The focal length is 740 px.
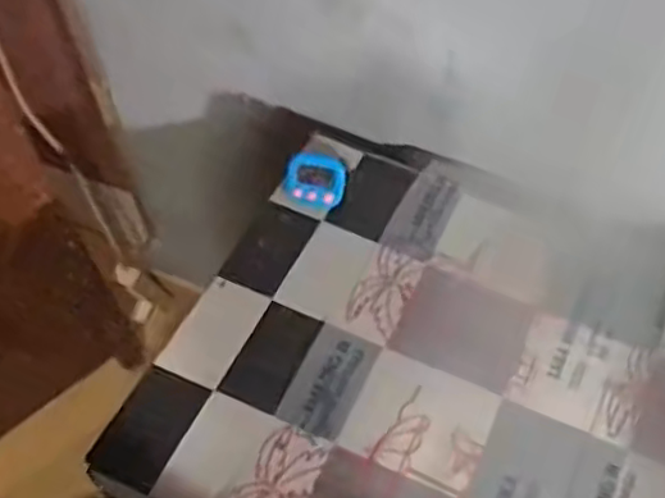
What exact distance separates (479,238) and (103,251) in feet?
3.038

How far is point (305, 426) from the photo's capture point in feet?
2.457

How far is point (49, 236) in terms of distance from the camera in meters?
1.329

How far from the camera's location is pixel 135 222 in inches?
62.65

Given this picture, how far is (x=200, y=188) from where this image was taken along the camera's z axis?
1.627m

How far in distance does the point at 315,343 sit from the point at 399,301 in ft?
0.374

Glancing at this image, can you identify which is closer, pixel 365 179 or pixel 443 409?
pixel 443 409

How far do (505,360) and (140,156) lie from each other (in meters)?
0.945

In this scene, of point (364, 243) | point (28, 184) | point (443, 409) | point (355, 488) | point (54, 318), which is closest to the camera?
point (355, 488)

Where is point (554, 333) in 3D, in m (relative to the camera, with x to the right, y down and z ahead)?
(0.256, 0.098, 0.827)

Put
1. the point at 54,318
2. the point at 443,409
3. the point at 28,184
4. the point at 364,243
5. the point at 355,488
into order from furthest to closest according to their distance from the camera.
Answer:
the point at 54,318 → the point at 28,184 → the point at 364,243 → the point at 443,409 → the point at 355,488

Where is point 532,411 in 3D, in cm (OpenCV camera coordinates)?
(21.6, 17.6, 76.7)

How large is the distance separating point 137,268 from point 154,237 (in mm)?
78

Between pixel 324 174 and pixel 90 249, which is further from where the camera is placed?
pixel 90 249

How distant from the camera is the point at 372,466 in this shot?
721mm

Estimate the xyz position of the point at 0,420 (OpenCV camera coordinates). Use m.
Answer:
(-0.639, 0.337, 1.459)

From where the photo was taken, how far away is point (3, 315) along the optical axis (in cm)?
131.5

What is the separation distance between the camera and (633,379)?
78.8 centimetres

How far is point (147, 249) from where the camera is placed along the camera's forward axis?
5.363 ft

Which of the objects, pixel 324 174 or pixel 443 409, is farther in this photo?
pixel 324 174

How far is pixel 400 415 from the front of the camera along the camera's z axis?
76.2 cm

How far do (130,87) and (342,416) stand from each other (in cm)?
83.2

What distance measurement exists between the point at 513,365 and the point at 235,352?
1.007 feet
